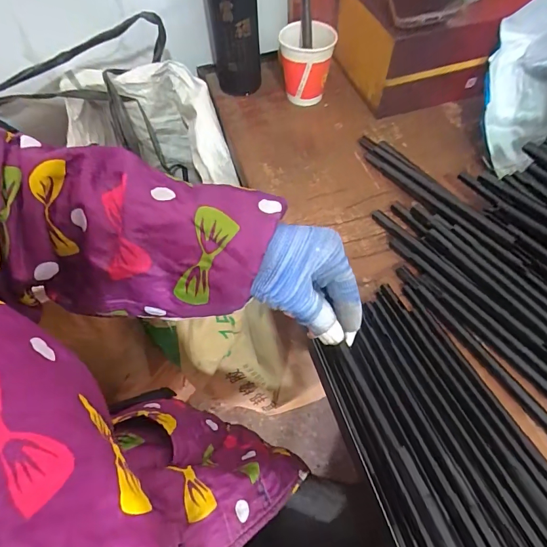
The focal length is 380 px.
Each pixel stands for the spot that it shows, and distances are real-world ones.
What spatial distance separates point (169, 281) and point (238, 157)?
11.69 inches

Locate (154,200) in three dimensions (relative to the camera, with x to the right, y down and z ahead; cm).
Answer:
(-8.1, -5.0, 25.6)

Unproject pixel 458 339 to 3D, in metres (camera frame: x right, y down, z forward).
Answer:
(0.179, 0.064, 0.367)

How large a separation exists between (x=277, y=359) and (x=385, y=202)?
1.502 ft

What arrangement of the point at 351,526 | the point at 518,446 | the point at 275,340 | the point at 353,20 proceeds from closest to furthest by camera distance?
the point at 518,446
the point at 351,526
the point at 353,20
the point at 275,340

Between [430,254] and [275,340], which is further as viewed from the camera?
[275,340]

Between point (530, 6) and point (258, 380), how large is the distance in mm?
677

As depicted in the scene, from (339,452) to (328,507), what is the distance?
49.7cm

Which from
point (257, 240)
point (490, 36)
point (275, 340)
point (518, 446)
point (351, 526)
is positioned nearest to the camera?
point (257, 240)

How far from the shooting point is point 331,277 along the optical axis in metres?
0.264

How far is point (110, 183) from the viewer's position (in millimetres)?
270

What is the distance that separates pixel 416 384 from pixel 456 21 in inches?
16.72

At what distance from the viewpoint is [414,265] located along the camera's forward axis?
404 mm

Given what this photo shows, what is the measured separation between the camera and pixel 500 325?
36.7cm

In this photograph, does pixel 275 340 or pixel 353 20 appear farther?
pixel 275 340

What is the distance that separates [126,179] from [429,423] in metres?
0.310

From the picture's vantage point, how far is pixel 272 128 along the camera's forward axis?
0.522 m

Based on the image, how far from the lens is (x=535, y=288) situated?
1.235ft

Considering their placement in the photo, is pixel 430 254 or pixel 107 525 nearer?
pixel 107 525

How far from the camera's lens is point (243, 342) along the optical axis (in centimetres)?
66.3

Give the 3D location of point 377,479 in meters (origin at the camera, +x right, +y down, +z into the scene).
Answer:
(0.089, 0.176, 0.323)

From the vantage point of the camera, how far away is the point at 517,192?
41.3 centimetres

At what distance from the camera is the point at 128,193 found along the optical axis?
0.862 feet
